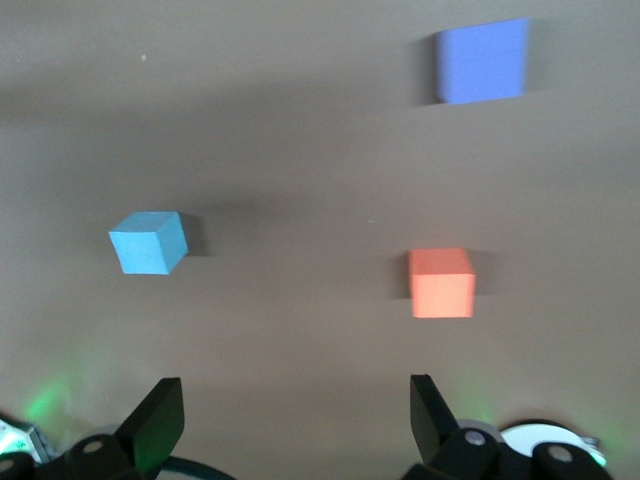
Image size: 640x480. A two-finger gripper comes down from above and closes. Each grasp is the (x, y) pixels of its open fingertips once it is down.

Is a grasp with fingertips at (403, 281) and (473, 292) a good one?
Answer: Yes

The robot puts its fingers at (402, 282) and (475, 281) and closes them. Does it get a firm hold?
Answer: Yes

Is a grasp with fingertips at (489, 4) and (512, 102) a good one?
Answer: Yes

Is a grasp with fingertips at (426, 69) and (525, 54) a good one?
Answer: Yes

